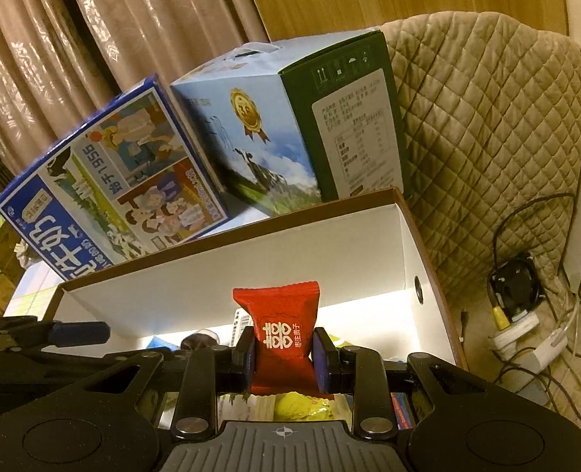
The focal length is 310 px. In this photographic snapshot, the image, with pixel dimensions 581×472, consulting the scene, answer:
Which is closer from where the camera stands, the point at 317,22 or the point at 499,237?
the point at 317,22

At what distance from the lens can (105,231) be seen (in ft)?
1.245

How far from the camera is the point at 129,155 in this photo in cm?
33.8

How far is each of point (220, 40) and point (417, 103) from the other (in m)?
1.005

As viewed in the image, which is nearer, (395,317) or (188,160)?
(395,317)

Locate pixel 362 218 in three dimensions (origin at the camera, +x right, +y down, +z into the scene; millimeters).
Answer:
(50, -12, 215)

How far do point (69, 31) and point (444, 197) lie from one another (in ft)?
4.958

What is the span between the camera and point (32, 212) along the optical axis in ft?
1.037

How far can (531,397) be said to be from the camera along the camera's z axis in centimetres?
34.8

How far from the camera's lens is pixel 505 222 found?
1.484 feet

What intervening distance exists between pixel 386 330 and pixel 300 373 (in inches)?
6.09

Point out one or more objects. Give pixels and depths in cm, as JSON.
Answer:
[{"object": "power strip", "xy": [528, 325], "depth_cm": 42.4}, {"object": "red candy packet", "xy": [282, 334], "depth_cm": 13.0}]

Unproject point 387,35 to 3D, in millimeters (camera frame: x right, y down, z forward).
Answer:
(118, -246, 315)

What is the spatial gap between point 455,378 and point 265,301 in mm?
94

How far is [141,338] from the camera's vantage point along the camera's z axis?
0.333 metres

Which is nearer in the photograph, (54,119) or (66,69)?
(66,69)

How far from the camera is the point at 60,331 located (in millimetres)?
181

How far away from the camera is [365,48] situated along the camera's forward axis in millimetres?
232
